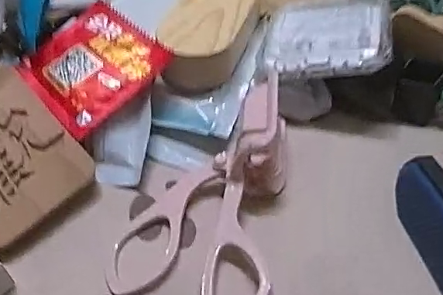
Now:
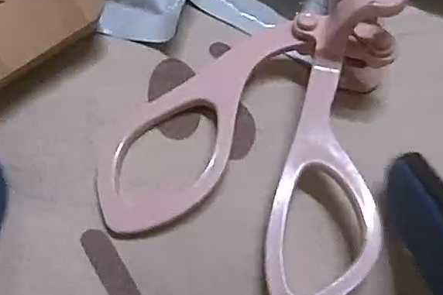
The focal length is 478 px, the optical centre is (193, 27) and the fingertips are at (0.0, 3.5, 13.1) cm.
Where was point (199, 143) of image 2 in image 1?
[162, 241]
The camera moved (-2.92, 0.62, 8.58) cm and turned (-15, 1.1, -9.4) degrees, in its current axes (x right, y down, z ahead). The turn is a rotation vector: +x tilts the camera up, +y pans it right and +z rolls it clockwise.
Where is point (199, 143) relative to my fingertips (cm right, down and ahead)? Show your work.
Match in image 1: (162, 241)
Lens distortion: too large to triangulate
Estimated depth ≈ 12.1 cm
Right of the camera = (x − centre x) × depth ÷ focal length = (199 − 193) × 12.1 ÷ 478 = 0.2 cm
Down from the camera = (y − centre y) × depth ÷ focal length = (143 − 27) × 12.1 ÷ 478 = 2.9 cm
From the fingertips = (right, down, depth) − fingertips = (0.2, 2.9, 12.1) − (0.0, 3.5, 13.1) = (0.2, -0.6, -1.0) cm
Between the fingers? yes
